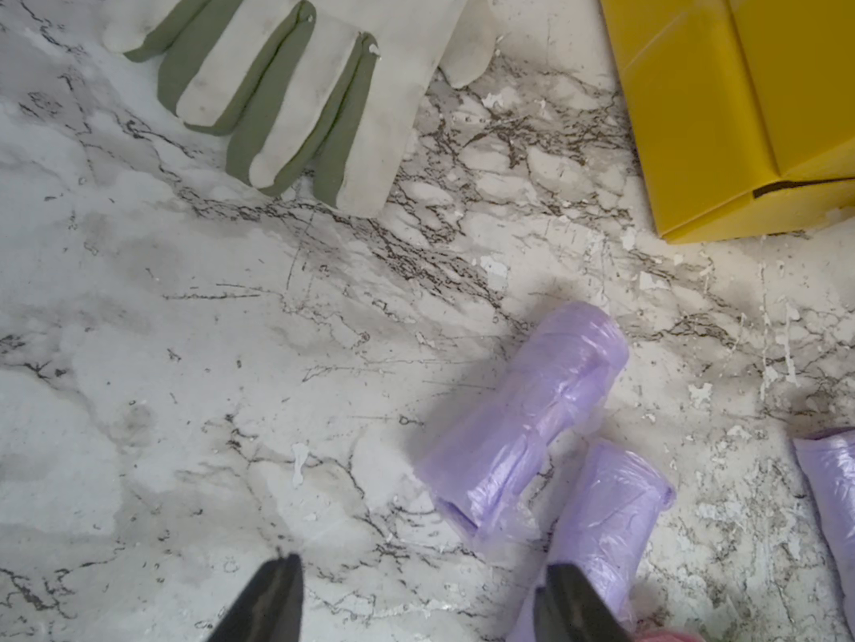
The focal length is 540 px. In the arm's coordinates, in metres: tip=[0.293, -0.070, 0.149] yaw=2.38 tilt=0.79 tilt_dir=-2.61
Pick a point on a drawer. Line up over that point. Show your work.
Drawer: at (844, 38)
Going straight down, the gripper lands at: (325, 507)
Offset right in the picture ≈ 0.160 m
Offset up in the picture ≈ 0.151 m
Picture right, in the arm's axes = (cos(yaw), sin(yaw)) = (cos(2.38), sin(2.38)) = (-0.724, 0.690)
Picture up, in the arm's axes = (-sin(yaw), cos(yaw)) = (-0.690, -0.724)
Move = offset right * picture right + offset up * picture up = 0.160 * (-0.724, 0.690) + 0.151 * (-0.690, -0.724) = (-0.220, 0.001) m
New position = tip + move = (0.293, -0.070) + (-0.220, 0.001) = (0.073, -0.069) m
Length of the move = sqrt((-0.220)^2 + 0.001^2) = 0.220 m
Lined up before moving (within 0.02 m)? 0.220 >= 0.02, so no
